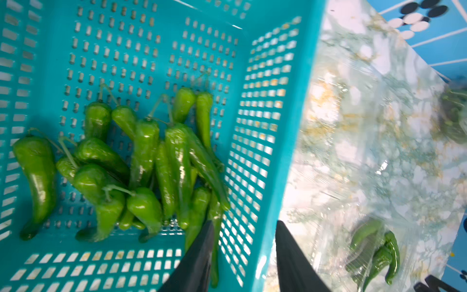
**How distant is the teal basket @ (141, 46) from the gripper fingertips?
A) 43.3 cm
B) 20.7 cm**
B

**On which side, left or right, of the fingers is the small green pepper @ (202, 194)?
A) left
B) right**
A

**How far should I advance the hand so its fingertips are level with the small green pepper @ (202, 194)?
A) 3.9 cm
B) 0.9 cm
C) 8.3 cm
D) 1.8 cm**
C

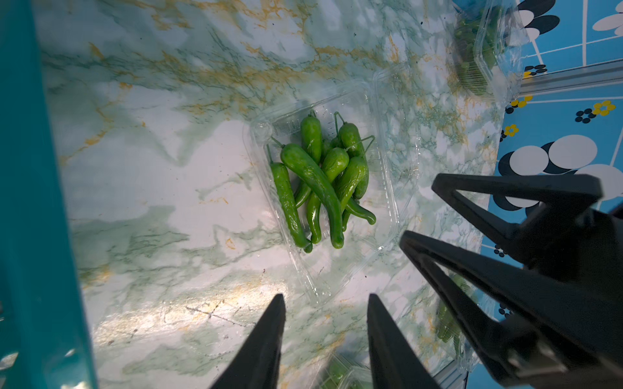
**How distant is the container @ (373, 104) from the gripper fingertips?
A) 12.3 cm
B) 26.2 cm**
B

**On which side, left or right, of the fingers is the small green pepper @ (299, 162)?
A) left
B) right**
A

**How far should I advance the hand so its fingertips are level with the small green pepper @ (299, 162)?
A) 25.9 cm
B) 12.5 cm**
B

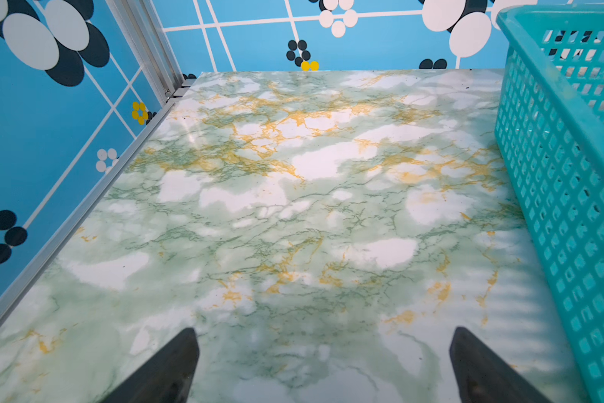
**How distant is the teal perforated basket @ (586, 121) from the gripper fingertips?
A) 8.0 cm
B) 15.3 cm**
B

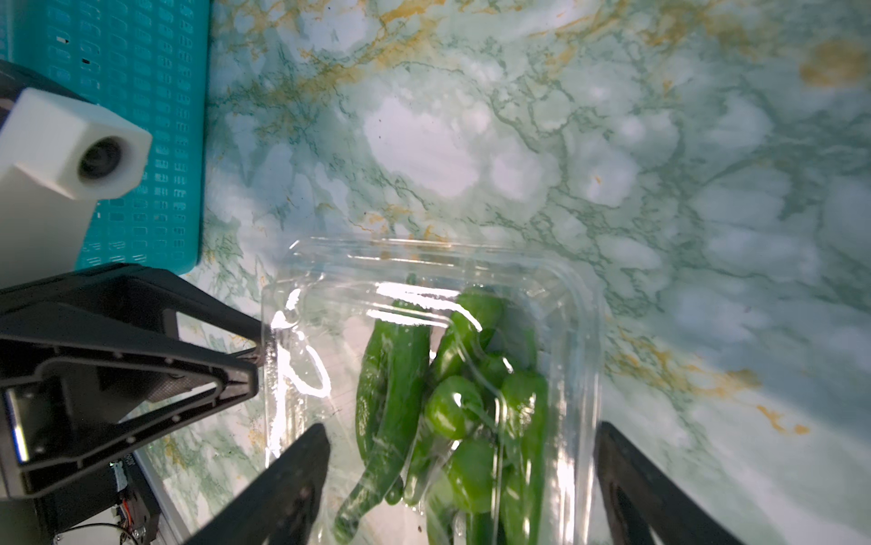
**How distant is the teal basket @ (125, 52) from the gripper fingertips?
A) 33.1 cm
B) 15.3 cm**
A

